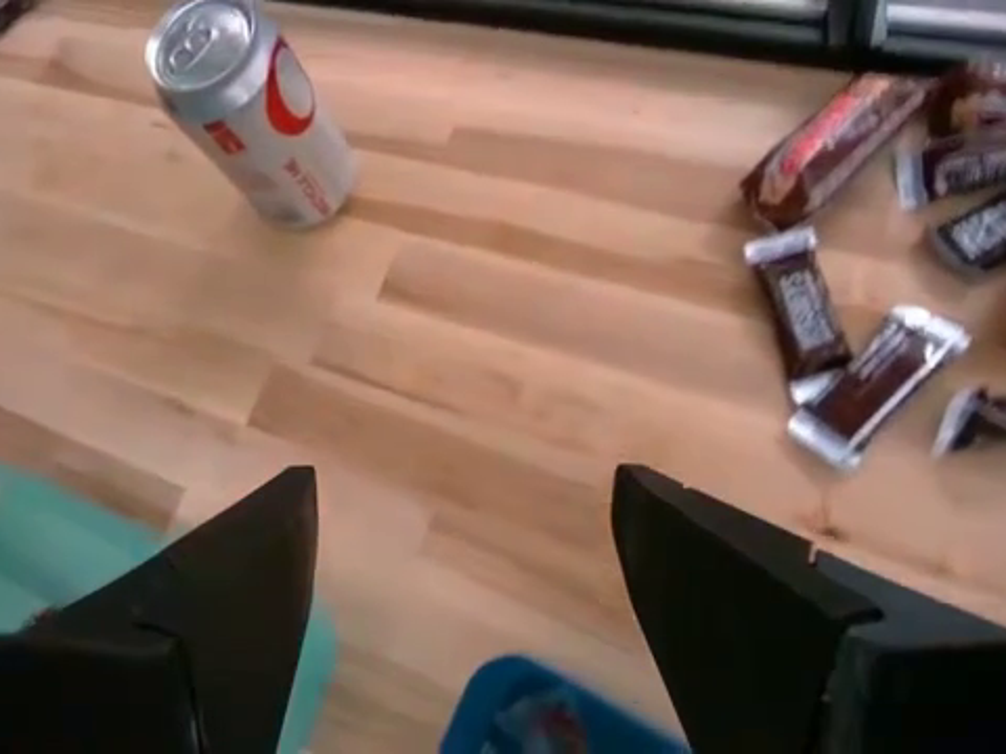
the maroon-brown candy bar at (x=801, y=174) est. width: 0.032 m
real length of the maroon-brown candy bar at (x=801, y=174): 0.088 m
